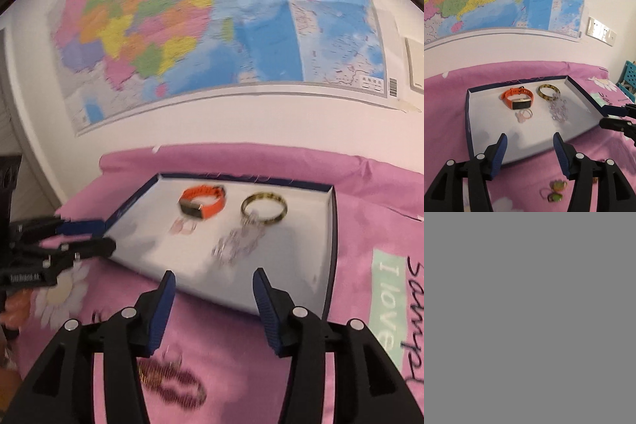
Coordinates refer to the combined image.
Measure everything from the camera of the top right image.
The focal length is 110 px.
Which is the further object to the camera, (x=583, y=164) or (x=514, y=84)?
(x=514, y=84)

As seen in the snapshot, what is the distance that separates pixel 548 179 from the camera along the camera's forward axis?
141mm

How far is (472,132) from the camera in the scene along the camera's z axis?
0.594 feet

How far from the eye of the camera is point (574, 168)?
6.8 centimetres

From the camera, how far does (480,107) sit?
8.87 inches

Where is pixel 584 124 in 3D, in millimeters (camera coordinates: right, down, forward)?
(130, 44, 231)

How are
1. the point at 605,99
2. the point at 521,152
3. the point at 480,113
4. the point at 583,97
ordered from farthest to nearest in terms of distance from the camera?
the point at 605,99, the point at 583,97, the point at 480,113, the point at 521,152

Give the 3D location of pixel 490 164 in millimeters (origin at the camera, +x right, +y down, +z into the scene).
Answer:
(-30, 45, 70)

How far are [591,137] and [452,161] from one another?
24.5cm

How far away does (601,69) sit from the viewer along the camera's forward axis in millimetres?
483

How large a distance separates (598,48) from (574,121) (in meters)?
0.43

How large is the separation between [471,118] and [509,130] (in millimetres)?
84

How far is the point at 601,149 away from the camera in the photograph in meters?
0.18

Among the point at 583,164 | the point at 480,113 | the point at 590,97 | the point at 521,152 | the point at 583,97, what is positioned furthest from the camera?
the point at 583,97

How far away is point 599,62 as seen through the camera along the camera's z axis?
471 millimetres

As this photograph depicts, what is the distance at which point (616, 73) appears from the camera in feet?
2.00

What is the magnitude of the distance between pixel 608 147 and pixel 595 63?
456mm

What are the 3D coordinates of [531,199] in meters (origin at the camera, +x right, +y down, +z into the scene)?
(0.003, 0.136, 0.115)

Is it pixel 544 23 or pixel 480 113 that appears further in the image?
pixel 544 23

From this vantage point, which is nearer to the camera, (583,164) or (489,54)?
(583,164)

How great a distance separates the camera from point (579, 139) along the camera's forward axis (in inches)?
7.91

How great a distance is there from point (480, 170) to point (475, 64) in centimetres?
31.6

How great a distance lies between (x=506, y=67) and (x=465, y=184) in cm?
31.6
